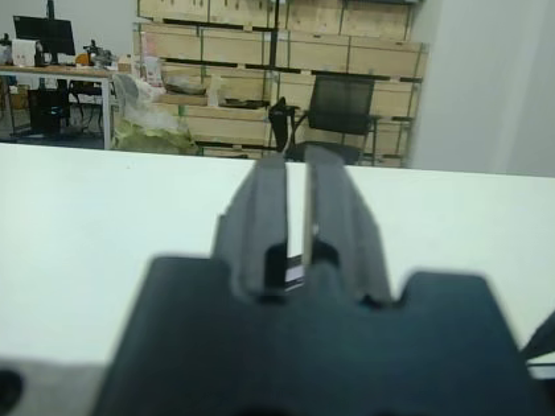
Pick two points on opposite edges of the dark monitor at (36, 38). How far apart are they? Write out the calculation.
Real size ≈ 46.9 cm
Endpoints: (17, 37), (72, 42)
Apparent size = √((72 - 17)² + (42 - 37)²) = 55 px
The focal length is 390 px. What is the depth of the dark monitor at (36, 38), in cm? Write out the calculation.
Depth = focal length · real size / apparent size = 390 · 46.9 / 55 = 332.6 cm
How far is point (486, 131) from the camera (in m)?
2.65
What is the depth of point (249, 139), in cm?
278.4
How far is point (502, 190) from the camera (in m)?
0.67
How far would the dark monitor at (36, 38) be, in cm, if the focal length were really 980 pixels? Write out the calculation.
Depth = focal length · real size / apparent size = 980 · 46.9 / 55 = 835.7 cm
